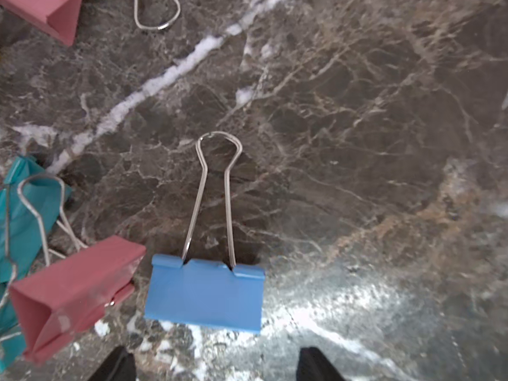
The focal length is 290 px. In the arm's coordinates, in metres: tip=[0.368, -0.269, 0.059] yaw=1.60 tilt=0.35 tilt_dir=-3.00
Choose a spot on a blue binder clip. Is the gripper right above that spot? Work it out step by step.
Blue binder clip: at (205, 293)
Going straight down, the gripper lands at: (218, 315)
Offset right in the image ≈ -0.006 m
Offset up in the image ≈ 0.007 m
Image right, in the arm's axes = (cos(yaw), sin(yaw)) = (cos(1.60), sin(1.60)) = (-0.029, 1.000)
Image up, in the arm's axes = (-sin(yaw), cos(yaw)) = (-1.000, -0.029)
Move = offset right · image right + offset up · image up = -0.006 · (-0.029, 1.000) + 0.007 · (-1.000, -0.029) = (-0.007, -0.006) m
Target = tip + move = (0.368, -0.269) + (-0.007, -0.006) = (0.361, -0.275) m
Distance to move = √((-0.007)² + (-0.006)²) = 0.009 m
Lined up (within 0.02 m)? 0.009 < 0.02, so yes
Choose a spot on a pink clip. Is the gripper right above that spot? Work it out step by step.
Pink clip: at (75, 299)
Going straight down, the gripper lands at: (218, 315)
Offset right in the image ≈ -0.049 m
Offset up in the image ≈ 0.016 m
Image right, in the arm's axes = (cos(yaw), sin(yaw)) = (cos(1.60), sin(1.60)) = (-0.029, 1.000)
Image up, in the arm's axes = (-sin(yaw), cos(yaw)) = (-1.000, -0.029)
Move = offset right · image right + offset up · image up = -0.049 · (-0.029, 1.000) + 0.016 · (-1.000, -0.029) = (-0.015, -0.049) m
Target = tip + move = (0.368, -0.269) + (-0.015, -0.049) = (0.353, -0.318) m
Distance to move = √((-0.015)² + (-0.049)²) = 0.051 m
Lined up (within 0.02 m)? 0.051 ≥ 0.02, so no
